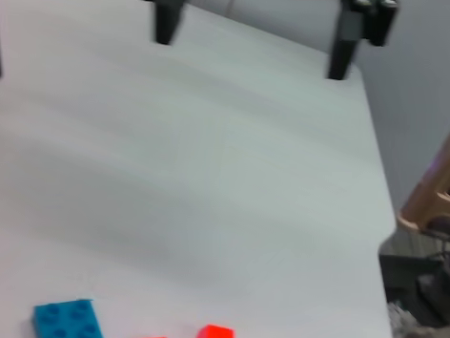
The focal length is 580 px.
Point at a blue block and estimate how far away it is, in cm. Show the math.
Location: (69, 334)
Endpoints: (37, 335), (97, 324)
Size in pixels = sqrt((97 - 37)^2 + (335 - 324)^2) = 61 px
Physical size: about 3.1 cm
Distance = focal length * physical size / size in pixels = 580 * 3.1 / 61 = 29.5 cm
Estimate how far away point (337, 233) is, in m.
0.479
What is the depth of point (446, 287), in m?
1.401
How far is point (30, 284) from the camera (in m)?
0.338
